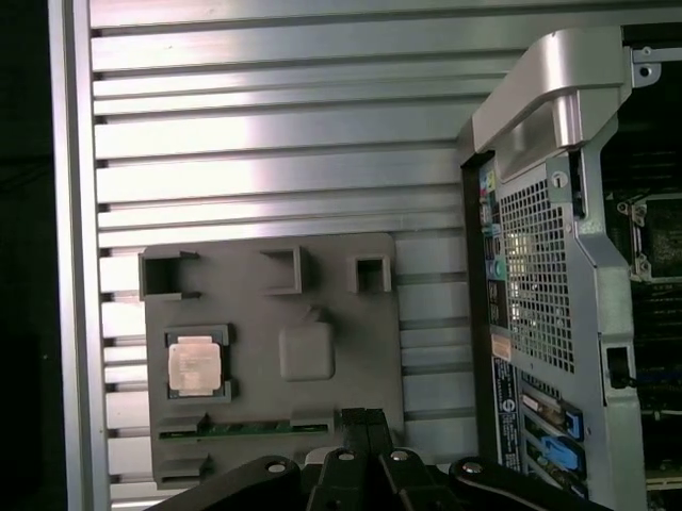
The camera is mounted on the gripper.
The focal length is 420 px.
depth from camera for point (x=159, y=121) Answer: Measured from the camera, point (x=159, y=121) is 14.9 inches away.
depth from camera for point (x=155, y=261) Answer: Measured from the camera, point (x=155, y=261) is 13.5 inches away.
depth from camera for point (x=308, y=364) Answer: Measured from the camera, point (x=308, y=364) is 8.8 inches away.
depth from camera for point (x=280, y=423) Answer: Measured from the camera, point (x=280, y=423) is 14.0 inches away.
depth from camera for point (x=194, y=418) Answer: Measured from the camera, point (x=194, y=418) is 13.8 inches away.
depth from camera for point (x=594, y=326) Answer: Measured from the camera, point (x=594, y=326) is 8.1 inches away.
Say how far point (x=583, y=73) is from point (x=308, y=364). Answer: The actual distance between point (x=583, y=73) and point (x=308, y=364) is close to 7.9 inches.
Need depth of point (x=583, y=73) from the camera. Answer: From the viewpoint of this photo, point (x=583, y=73) is 8.1 inches away.
